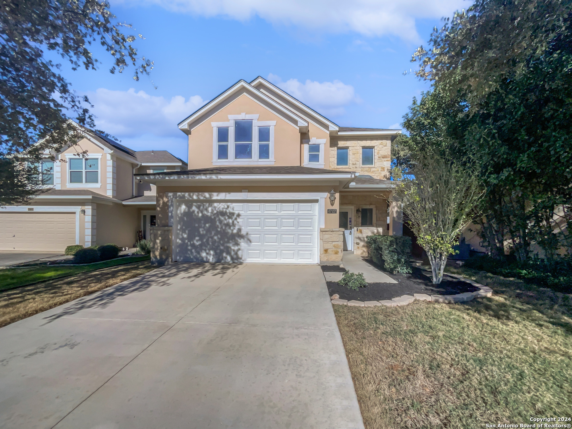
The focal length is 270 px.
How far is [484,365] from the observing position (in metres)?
3.28

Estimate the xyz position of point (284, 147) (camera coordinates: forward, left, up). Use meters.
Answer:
(11.16, 0.06, 2.74)

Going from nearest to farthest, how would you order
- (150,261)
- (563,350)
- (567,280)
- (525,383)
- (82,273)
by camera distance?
(525,383)
(563,350)
(567,280)
(82,273)
(150,261)

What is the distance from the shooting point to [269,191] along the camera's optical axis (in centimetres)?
967

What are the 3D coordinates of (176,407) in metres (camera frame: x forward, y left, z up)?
(2.59, 1.05, -1.85)

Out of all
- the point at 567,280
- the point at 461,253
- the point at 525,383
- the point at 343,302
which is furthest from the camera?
the point at 461,253

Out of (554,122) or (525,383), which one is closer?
(525,383)

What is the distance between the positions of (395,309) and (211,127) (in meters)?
9.84

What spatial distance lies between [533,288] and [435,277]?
2339mm

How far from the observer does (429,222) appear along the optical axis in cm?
673

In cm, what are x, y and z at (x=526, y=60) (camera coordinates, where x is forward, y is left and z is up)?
(643, -572, 364)

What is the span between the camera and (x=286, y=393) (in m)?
2.79

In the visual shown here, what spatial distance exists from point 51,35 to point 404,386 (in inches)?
366

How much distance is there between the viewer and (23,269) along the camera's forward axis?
9.57 meters

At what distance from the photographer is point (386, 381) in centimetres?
299

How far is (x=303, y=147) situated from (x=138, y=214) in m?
12.0

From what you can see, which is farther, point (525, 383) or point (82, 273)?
point (82, 273)

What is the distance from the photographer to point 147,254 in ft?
43.4

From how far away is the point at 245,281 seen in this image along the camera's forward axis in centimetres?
725

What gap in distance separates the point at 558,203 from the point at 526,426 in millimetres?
6702

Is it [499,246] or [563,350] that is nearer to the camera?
[563,350]

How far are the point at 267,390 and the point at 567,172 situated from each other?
25.8 ft

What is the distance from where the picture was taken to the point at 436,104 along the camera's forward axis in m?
10.9
